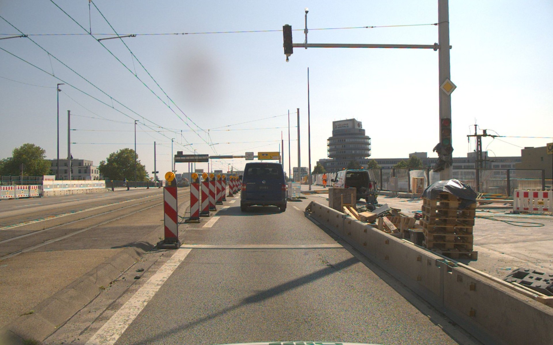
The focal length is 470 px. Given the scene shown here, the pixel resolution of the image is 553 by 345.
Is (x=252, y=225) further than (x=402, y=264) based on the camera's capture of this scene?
Yes

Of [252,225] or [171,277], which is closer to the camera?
[171,277]

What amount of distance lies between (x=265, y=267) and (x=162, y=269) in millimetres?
1641

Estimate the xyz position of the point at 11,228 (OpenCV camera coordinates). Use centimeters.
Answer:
(-713, 149, 1229)

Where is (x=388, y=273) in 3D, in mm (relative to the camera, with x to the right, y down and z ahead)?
(1649, 1525, 7149)

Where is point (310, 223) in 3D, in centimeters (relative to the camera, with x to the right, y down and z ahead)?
(92, 158, 1437)

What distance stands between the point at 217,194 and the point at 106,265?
16.7 meters

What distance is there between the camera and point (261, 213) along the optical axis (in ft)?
59.9

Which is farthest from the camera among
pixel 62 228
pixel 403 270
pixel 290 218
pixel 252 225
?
pixel 290 218

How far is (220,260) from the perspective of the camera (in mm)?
8225

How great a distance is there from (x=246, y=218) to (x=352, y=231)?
19.7 feet

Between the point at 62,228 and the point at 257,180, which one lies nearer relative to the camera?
the point at 62,228

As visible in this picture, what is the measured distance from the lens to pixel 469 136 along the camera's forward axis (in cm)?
4468

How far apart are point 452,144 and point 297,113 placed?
45.4 metres

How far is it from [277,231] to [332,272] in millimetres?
5108

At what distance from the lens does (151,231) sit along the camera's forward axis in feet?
35.9

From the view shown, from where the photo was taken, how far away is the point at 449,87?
47.4 ft

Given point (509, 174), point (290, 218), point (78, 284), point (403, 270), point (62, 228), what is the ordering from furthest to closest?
1. point (509, 174)
2. point (290, 218)
3. point (62, 228)
4. point (403, 270)
5. point (78, 284)

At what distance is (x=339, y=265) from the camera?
789 cm

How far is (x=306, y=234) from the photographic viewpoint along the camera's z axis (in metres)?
11.8

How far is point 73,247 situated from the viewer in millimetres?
8839

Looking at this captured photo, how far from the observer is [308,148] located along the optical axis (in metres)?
48.0

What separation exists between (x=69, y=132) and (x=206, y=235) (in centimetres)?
5235
